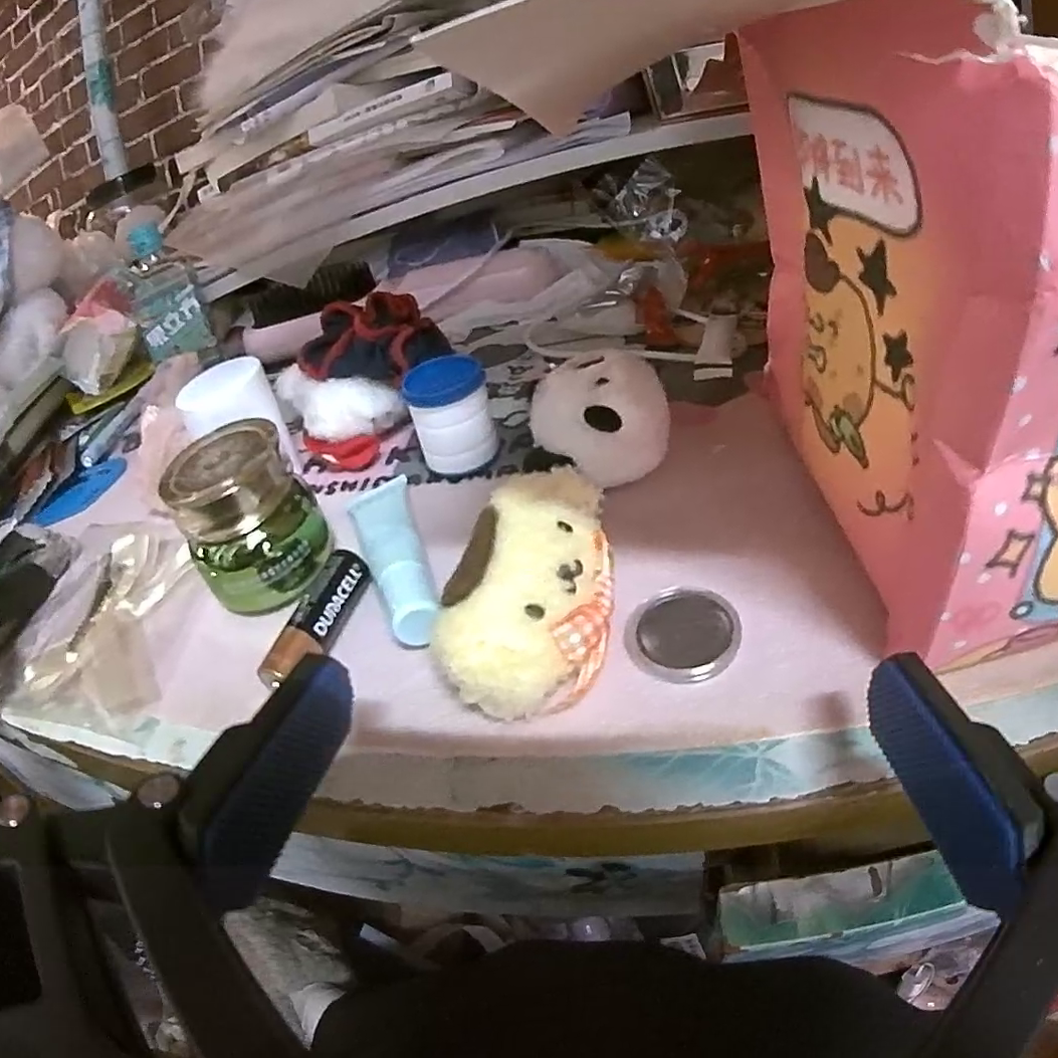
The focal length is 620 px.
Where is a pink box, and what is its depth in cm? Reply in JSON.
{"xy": [1045, 359], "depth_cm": 7.5}
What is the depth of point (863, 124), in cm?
9.5
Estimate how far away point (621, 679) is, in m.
0.15
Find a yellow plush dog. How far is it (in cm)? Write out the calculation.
Pixel: (529, 590)
Edges: (455, 568), (612, 611)
Size in the image = √((612 - 455)² + (611 - 568)²) = 163 px
Actual size ≈ 4.0 cm
Depth = focal length × actual size / size in the image = 620 × 4.0 / 163 = 15.2 cm
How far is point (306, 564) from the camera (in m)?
0.18
